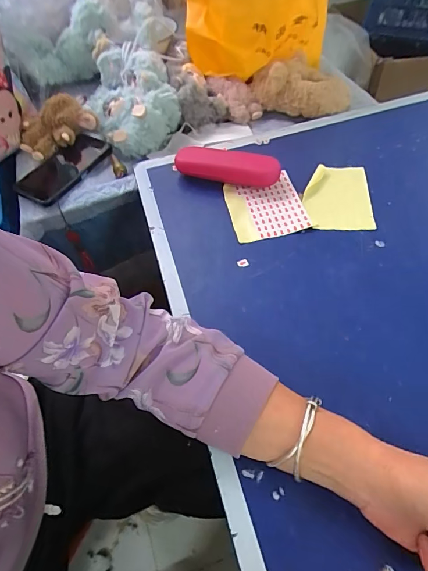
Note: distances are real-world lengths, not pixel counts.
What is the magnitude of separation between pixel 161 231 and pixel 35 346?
0.261m

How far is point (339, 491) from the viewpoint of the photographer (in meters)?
0.284

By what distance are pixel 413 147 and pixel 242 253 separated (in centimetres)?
32.8

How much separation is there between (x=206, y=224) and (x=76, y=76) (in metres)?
0.502

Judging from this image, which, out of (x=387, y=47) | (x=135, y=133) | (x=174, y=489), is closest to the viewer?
(x=174, y=489)

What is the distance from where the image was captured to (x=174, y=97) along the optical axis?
595 mm

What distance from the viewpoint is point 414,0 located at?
1.217 meters

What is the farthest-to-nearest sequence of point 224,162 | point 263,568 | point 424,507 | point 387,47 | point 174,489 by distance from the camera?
point 387,47 > point 224,162 > point 174,489 > point 263,568 > point 424,507

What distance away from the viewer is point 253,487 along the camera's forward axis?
32.1 centimetres

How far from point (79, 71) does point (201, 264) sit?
54.6 centimetres

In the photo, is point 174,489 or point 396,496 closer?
point 396,496

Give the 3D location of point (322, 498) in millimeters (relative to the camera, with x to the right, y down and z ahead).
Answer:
(92, 180, 310)

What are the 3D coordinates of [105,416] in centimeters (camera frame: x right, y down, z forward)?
(-13.2, 15.8, 44.5)

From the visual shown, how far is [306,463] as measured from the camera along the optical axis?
288 millimetres

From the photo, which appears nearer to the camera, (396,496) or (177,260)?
(396,496)

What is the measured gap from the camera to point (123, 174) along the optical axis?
588mm

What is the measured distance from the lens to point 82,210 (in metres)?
0.571

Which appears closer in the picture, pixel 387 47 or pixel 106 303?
pixel 106 303

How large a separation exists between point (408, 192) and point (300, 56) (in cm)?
33.6

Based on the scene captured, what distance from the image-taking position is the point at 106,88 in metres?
0.674

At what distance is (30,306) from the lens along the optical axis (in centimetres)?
25.4

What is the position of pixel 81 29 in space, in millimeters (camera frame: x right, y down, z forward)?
(-251, -486, 696)

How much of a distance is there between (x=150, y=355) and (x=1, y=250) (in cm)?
14.3
